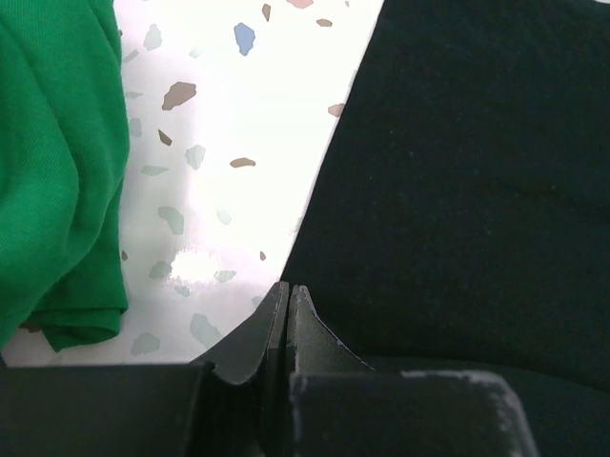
I need the actual distance from pixel (5,175) to pixel (536,351), not the on-screen one. No need to be exact.
0.26 metres.

Of pixel (536,351) and pixel (5,175), which sits deeper in the scene?
Pixel (536,351).

Not the pixel distance, the real one: how far is pixel (71,260) from pixel (523,193)? No need to be exact.
0.24 metres.

Can you measure pixel (563,396) to pixel (249,86)? No need to be exact.
0.26 metres.

I want to know how far pixel (523,193) is from the camera. No need to be exact.
0.23 metres.

